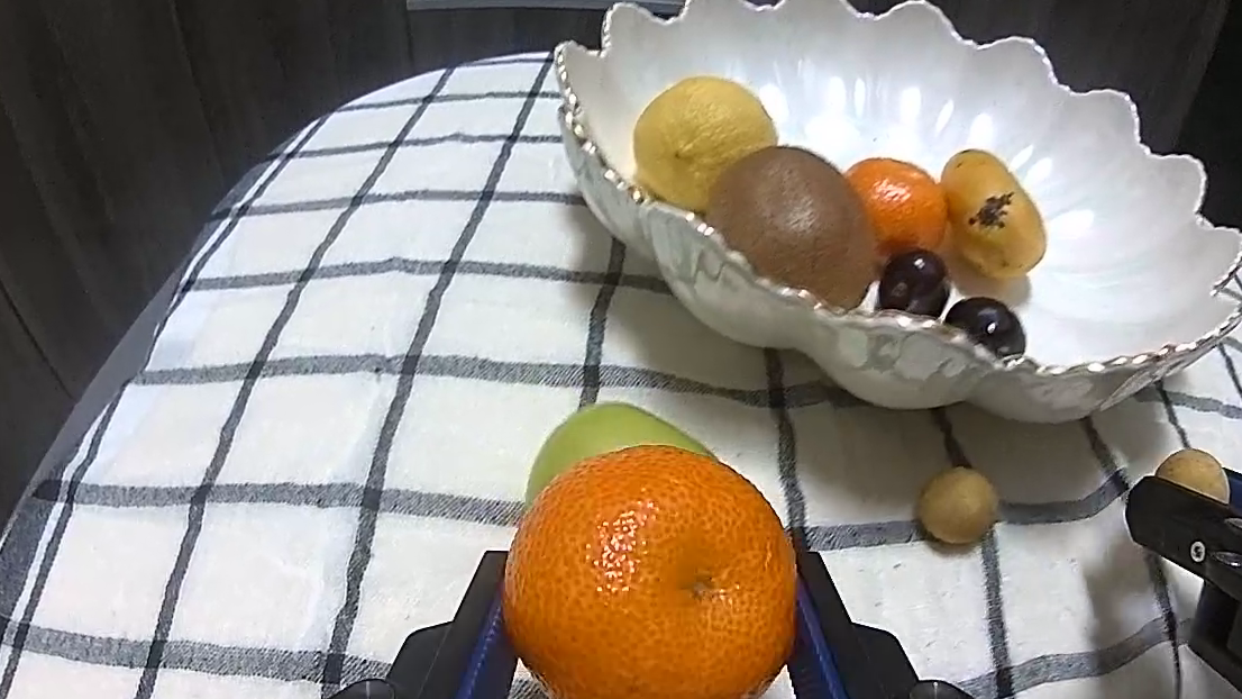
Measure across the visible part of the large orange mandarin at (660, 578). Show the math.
Actual size ~ 4.3 cm
Edges: (514, 537), (794, 617)
Size in pixels = sqrt((794 - 514)**2 + (617 - 537)**2) = 291 px
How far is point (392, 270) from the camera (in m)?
0.258
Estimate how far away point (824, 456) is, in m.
0.209
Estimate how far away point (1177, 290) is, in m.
0.212
